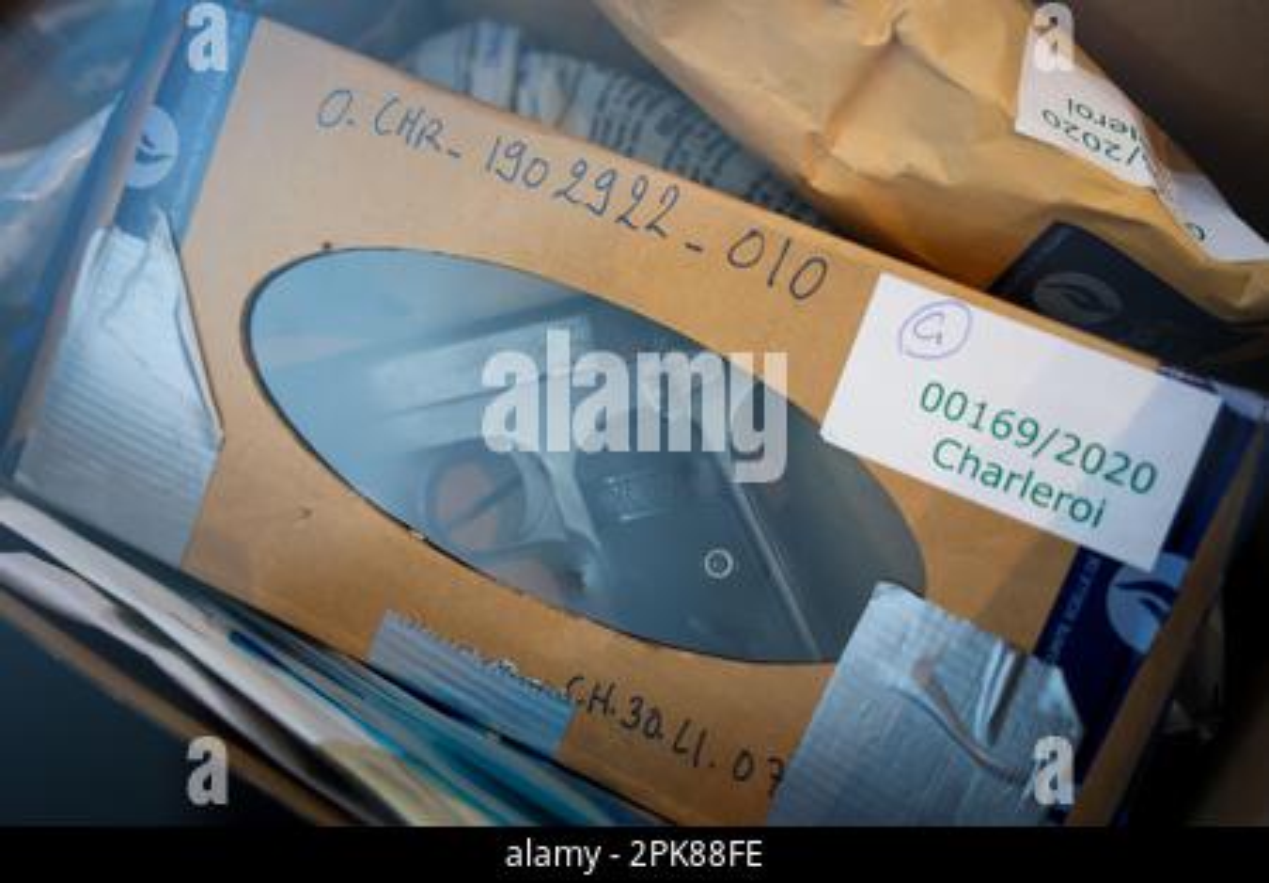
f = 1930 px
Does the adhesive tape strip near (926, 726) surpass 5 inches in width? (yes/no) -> no
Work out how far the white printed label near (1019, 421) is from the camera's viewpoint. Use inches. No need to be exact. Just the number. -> 20
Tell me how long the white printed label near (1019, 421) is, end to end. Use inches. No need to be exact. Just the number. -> 4
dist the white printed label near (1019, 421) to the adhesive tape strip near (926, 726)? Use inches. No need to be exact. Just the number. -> 3
